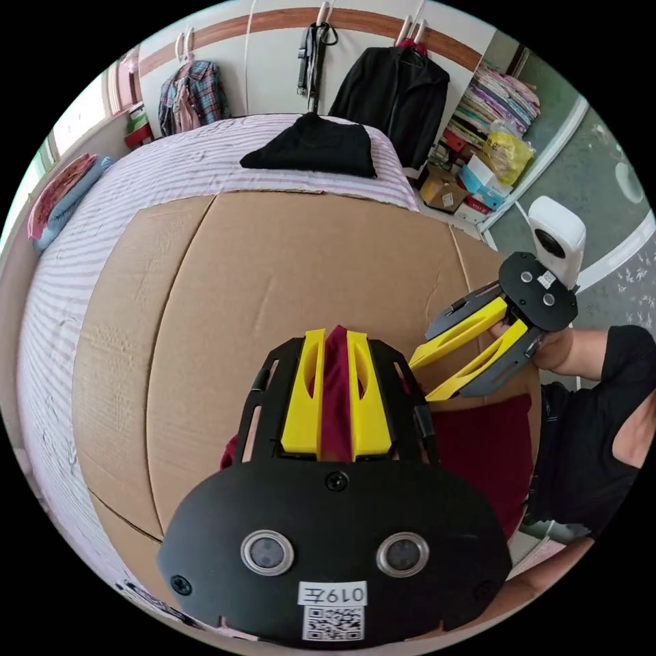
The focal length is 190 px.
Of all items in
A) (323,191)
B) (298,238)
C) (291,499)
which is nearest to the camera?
(291,499)

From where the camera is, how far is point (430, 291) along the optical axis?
1.040ft

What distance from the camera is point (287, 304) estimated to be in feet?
0.94

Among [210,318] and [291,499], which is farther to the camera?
[210,318]

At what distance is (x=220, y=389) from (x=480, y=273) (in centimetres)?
56.8

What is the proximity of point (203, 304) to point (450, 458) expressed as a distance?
1.561 ft

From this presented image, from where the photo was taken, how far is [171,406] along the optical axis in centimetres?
22.7

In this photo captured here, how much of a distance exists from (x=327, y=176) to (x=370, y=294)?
0.38 m

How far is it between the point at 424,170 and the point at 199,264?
2258 millimetres

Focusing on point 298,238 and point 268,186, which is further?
point 268,186

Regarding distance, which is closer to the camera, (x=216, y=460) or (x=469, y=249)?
(x=216, y=460)

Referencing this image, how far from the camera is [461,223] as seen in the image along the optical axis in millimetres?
1593

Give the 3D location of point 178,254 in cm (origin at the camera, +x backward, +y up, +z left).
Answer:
(-30.0, 16.0, 30.9)

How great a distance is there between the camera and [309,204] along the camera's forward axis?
13.84 inches

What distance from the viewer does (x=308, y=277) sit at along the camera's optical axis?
0.30 metres

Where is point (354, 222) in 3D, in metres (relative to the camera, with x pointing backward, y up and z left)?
(-0.345, 0.220, -0.047)

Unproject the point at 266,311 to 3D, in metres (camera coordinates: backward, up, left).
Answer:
(-0.283, 0.032, 0.097)

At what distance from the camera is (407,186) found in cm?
46.0

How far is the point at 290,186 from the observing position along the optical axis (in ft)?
1.26

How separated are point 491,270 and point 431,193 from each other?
1.70 meters

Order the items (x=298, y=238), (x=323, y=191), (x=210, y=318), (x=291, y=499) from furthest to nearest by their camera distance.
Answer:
(x=323, y=191) > (x=298, y=238) > (x=210, y=318) > (x=291, y=499)

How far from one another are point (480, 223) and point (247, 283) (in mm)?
2599

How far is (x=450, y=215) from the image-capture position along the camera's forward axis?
1.58 m
